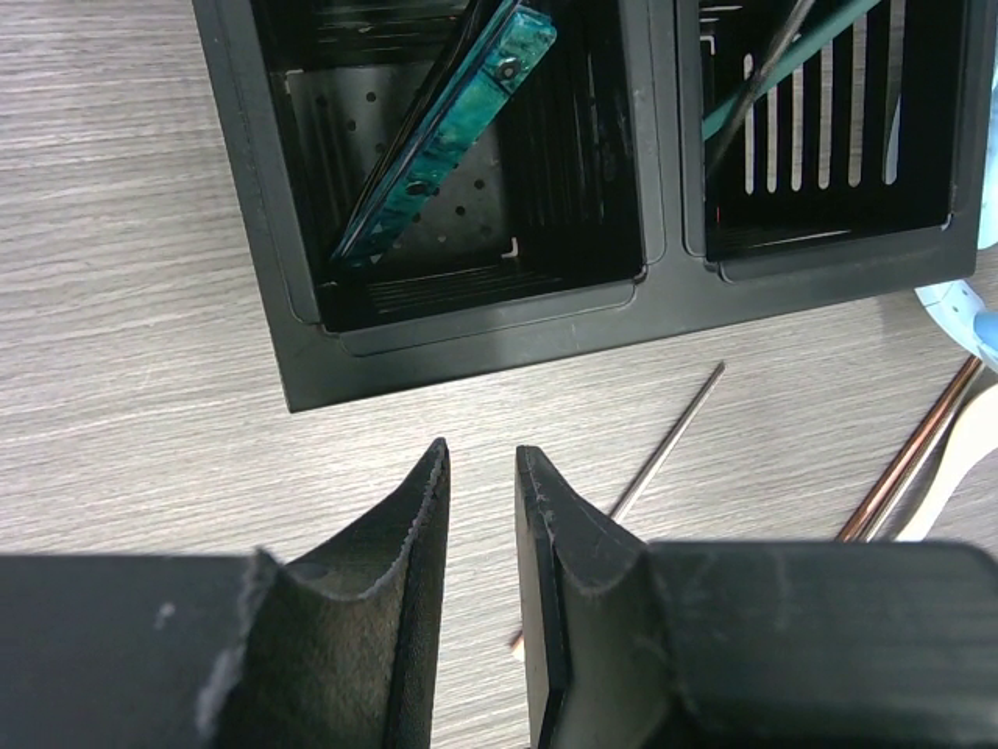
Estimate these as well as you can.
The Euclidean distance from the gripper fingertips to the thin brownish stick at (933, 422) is 32.7 cm.
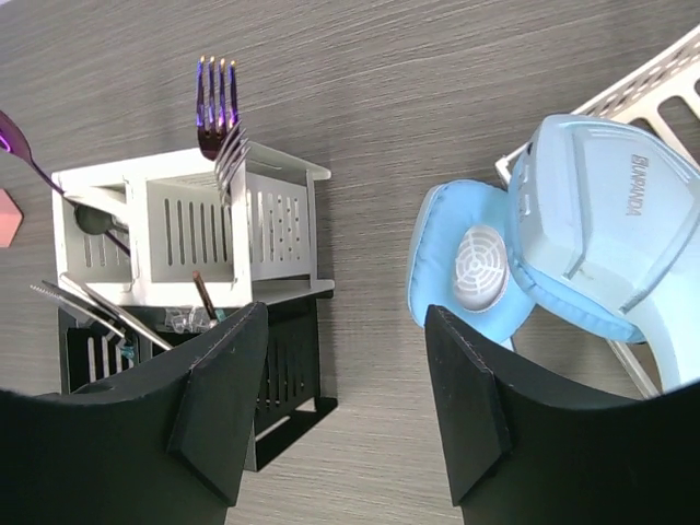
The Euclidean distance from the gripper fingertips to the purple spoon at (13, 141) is 30.9 cm.
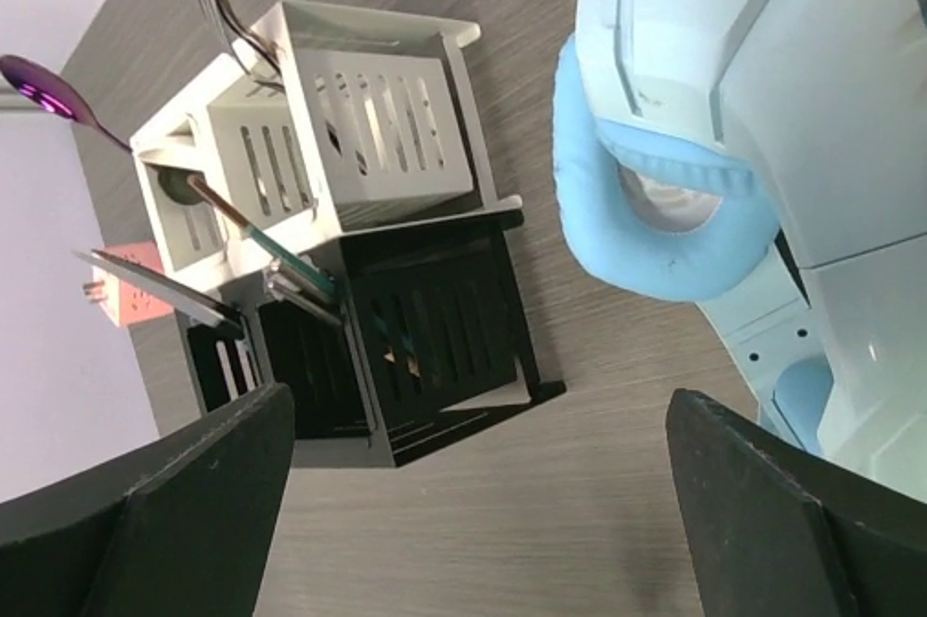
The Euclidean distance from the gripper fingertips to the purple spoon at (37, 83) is 39.1 cm.
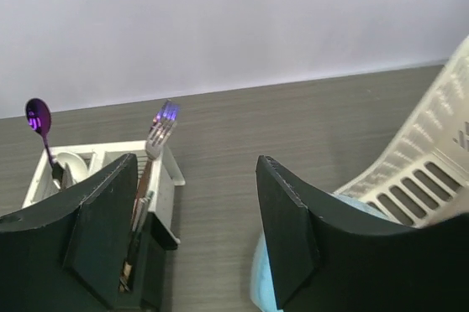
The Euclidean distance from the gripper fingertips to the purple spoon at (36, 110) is 39.7 cm.
